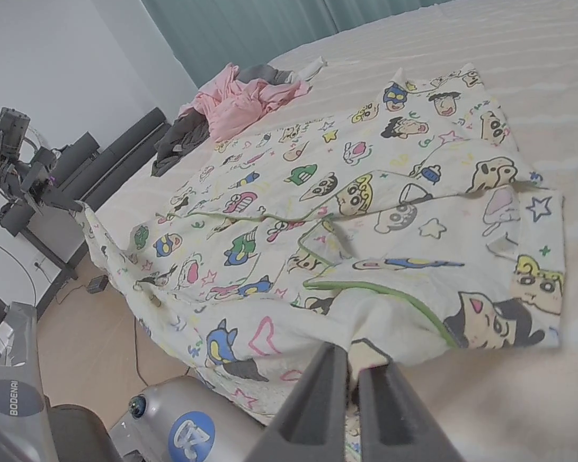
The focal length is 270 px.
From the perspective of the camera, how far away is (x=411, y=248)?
0.193m

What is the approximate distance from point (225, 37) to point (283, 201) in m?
2.244

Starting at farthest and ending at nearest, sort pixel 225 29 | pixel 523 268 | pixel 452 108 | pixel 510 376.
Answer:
pixel 225 29
pixel 452 108
pixel 523 268
pixel 510 376

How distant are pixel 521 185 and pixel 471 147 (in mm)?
63

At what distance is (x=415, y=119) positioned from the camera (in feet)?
1.005

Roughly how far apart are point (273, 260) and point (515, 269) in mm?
189

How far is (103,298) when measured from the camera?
5.005 feet

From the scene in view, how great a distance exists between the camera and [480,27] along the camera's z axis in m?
0.433

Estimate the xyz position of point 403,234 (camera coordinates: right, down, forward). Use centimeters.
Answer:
(9.4, 0.4, 21.4)

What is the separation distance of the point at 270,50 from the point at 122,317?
1.961m

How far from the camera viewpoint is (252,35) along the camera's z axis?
178.4 centimetres

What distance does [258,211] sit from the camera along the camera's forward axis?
1.119 feet

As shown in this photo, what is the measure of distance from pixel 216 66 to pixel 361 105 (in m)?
2.300

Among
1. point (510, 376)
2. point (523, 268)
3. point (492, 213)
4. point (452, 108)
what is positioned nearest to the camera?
point (510, 376)

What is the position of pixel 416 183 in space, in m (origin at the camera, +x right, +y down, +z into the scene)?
(0.114, -0.041, 0.227)

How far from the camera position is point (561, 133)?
0.568ft

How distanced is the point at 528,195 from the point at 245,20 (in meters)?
2.236

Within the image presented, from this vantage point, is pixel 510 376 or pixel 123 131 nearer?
pixel 510 376

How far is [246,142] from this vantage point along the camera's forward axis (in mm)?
563

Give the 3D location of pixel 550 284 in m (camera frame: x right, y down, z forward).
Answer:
(0.150, 0.037, 0.115)

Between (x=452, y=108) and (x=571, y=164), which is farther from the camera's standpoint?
(x=452, y=108)

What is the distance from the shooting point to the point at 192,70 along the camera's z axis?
93.44 inches

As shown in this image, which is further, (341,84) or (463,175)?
(341,84)
